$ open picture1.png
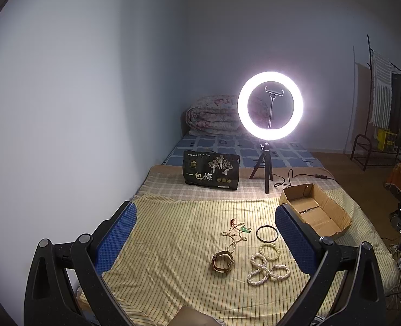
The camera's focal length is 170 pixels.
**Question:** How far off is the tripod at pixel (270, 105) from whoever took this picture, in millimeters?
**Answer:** 567

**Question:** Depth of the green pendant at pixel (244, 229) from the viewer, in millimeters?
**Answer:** 484

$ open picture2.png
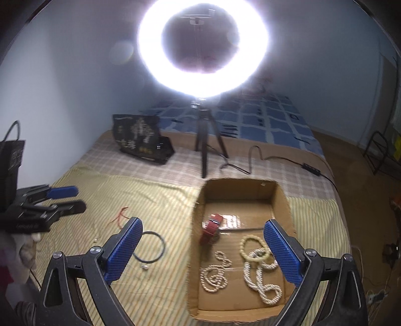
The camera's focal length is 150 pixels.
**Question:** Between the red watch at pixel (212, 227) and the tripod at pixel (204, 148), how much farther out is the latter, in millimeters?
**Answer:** 158

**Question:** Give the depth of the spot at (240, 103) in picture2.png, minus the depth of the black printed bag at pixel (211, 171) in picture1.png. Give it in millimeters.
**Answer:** 237

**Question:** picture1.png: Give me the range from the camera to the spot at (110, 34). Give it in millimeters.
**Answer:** 379

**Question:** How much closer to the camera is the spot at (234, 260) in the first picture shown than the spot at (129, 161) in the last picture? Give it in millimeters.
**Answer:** 100

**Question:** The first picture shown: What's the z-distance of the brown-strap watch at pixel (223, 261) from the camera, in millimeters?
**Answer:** 389

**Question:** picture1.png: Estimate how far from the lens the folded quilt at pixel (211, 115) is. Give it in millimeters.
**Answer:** 1347

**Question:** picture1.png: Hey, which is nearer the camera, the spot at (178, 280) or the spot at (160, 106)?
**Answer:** spot at (178, 280)

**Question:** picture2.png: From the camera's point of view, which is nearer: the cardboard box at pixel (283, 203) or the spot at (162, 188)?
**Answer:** cardboard box at pixel (283, 203)

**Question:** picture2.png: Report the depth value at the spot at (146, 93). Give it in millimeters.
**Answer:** 865

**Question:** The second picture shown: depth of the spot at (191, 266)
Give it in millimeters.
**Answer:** 202

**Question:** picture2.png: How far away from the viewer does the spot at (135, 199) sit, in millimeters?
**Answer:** 369

